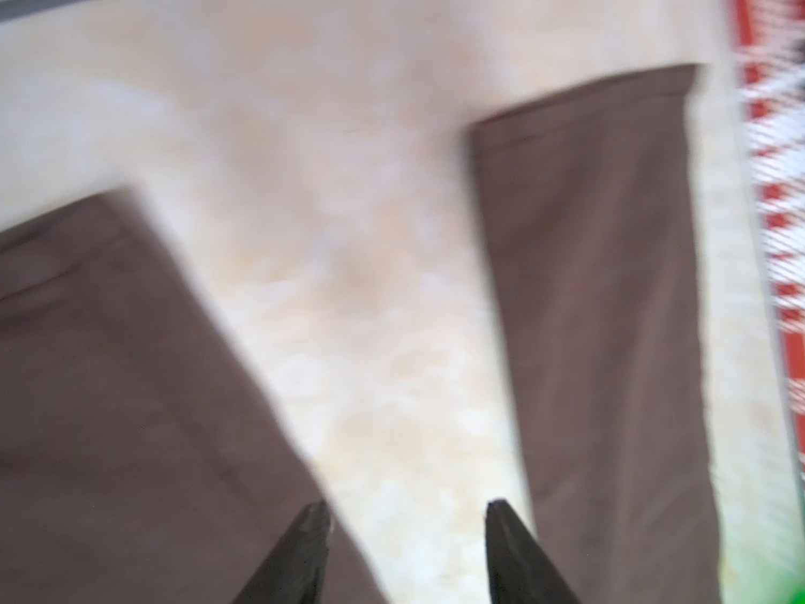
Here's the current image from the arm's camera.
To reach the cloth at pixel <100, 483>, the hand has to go left.
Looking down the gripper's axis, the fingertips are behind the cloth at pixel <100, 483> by 3.8 centimeters.
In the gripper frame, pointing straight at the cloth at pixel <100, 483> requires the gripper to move down.
